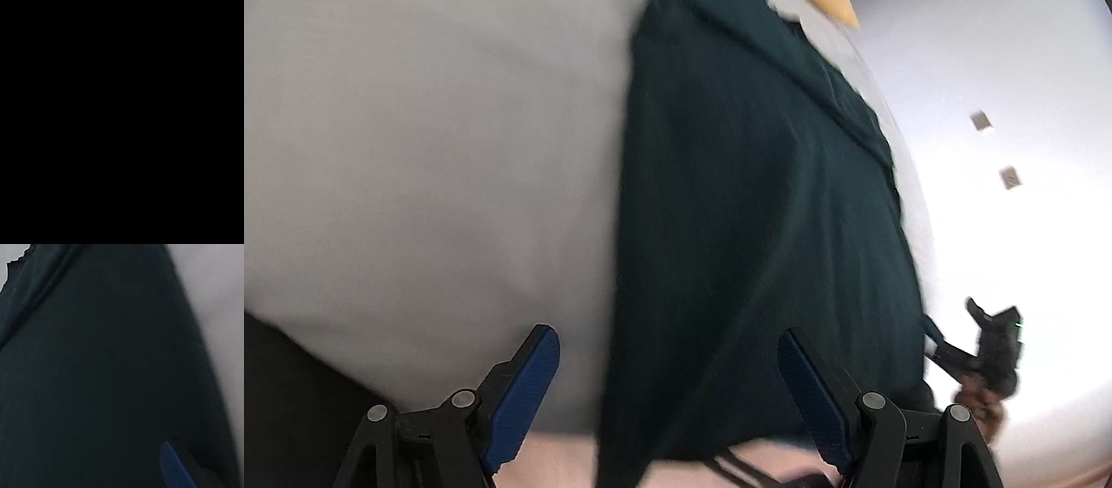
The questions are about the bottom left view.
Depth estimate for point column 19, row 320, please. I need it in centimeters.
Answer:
Its depth is about 36.0 centimeters.
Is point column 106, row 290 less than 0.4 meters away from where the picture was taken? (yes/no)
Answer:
yes
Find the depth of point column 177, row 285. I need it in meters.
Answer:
The depth is 0.181 meters.
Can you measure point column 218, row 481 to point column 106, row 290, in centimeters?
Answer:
About 19.2 centimeters apart.
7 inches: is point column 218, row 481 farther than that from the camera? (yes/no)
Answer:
no
